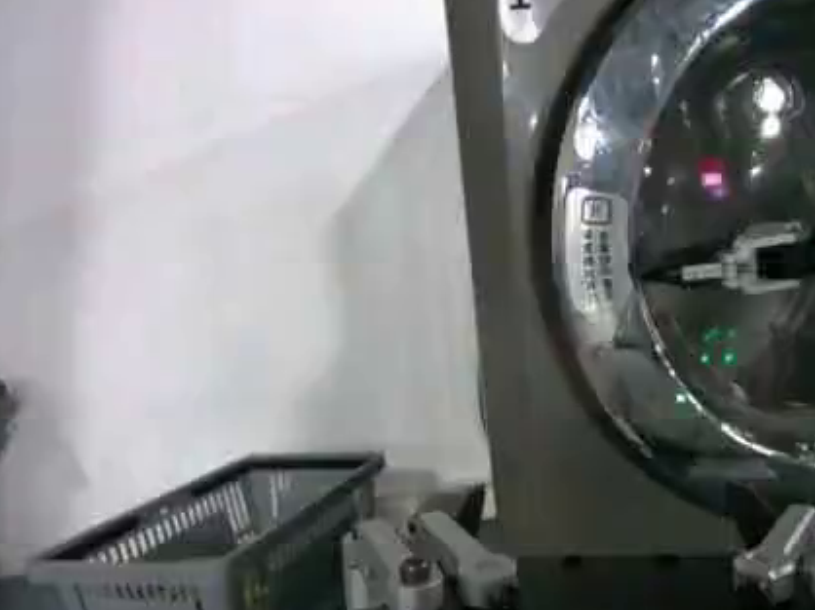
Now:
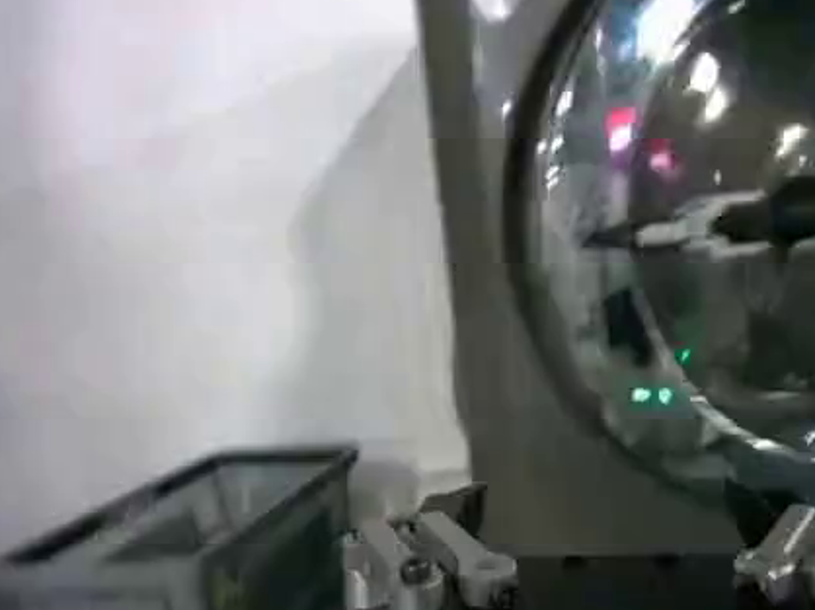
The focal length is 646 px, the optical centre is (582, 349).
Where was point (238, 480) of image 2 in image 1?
[268, 485]
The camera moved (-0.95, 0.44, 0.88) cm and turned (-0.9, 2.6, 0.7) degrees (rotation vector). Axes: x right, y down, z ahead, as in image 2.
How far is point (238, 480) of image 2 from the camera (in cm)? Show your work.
In image 1: (268, 485)
Lens distortion: small
Corrected for the turn = (268, 485) rotated by (0.9, -2.6, -0.7) degrees = (234, 482)
Shift in x = 234 − 238 = -4 px, too small to triangulate
Estimated depth ≈ 86.7 cm
